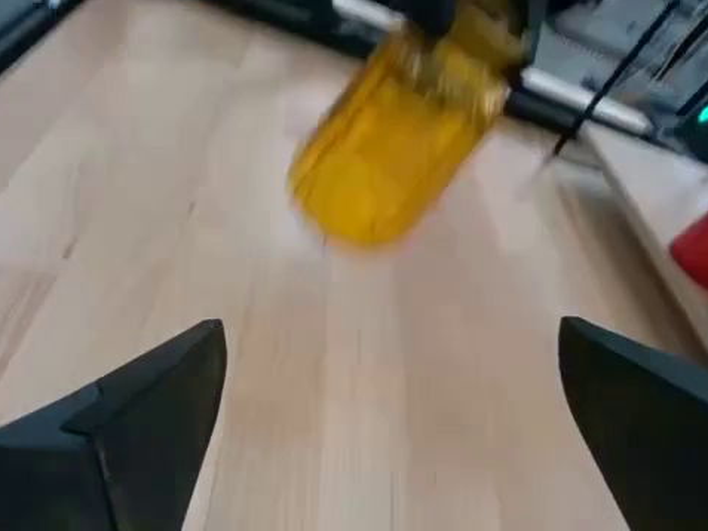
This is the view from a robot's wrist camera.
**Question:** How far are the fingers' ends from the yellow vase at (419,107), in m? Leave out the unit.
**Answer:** 0.113

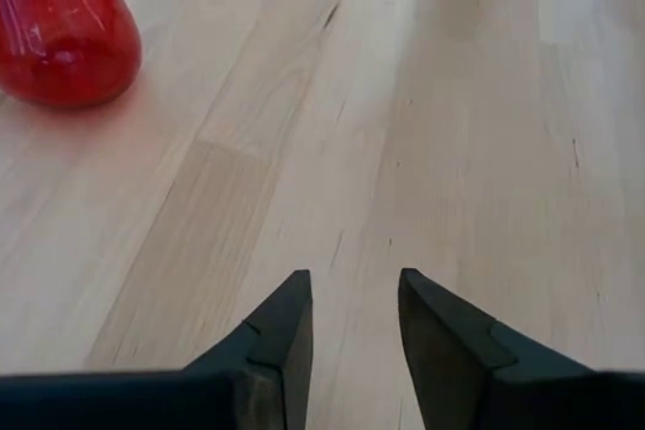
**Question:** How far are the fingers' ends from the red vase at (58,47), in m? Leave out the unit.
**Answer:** 0.171

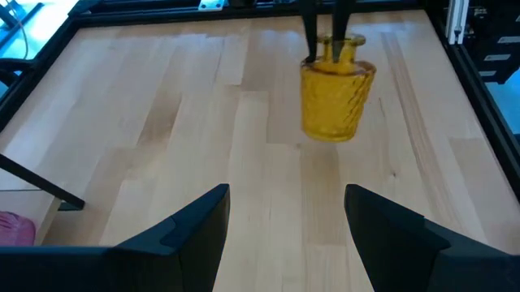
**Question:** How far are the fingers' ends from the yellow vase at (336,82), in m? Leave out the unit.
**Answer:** 0.170

